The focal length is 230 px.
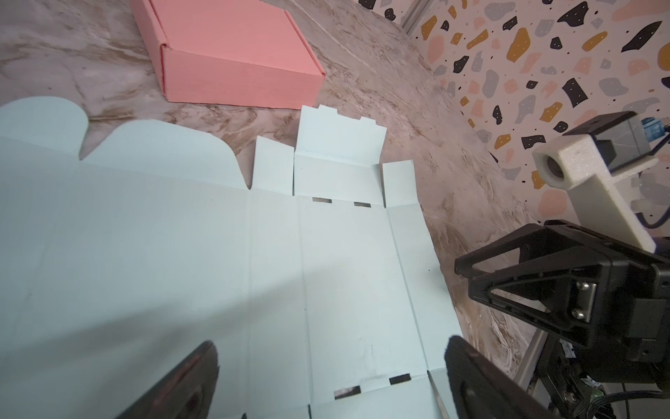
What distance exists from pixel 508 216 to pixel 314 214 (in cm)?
42.4

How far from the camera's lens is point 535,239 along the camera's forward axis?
20.9cm

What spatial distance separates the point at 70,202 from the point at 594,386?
587mm

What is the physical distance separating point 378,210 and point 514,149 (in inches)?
21.96

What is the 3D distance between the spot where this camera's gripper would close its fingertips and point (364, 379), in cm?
10.0

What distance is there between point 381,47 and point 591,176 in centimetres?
48.9

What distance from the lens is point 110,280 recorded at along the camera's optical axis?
12.8 centimetres

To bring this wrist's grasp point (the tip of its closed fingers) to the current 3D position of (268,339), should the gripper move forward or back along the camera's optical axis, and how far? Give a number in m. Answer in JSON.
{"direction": "forward", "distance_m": 0.060}

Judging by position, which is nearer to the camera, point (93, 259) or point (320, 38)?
point (93, 259)

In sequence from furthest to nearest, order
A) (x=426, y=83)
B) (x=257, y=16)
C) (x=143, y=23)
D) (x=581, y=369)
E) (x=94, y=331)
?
1. (x=426, y=83)
2. (x=581, y=369)
3. (x=257, y=16)
4. (x=143, y=23)
5. (x=94, y=331)

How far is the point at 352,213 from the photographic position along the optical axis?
239 mm

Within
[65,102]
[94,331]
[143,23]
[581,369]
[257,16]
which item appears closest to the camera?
[94,331]

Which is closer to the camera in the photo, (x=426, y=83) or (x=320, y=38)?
(x=320, y=38)

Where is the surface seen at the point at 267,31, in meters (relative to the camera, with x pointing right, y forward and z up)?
(-0.064, 0.237, 0.178)

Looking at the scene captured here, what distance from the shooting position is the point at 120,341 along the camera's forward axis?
0.394ft

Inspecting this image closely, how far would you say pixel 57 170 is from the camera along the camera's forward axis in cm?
13.8

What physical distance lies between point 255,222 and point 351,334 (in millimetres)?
111

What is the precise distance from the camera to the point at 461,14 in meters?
0.63

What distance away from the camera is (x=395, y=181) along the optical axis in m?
0.26

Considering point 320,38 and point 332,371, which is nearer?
point 332,371

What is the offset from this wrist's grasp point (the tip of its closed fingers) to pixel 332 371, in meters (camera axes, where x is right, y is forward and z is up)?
(0.002, 0.070, -0.048)

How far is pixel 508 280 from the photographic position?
18.2cm

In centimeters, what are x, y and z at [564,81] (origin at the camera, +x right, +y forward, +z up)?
(50.8, 51.2, 28.2)

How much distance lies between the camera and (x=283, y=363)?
0.15 meters

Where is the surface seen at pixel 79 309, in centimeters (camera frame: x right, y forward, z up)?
(-12.6, 11.8, -4.1)

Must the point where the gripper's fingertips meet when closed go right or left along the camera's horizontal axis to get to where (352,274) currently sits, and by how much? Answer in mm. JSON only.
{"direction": "right", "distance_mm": 20}

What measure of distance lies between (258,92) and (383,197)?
0.532 ft
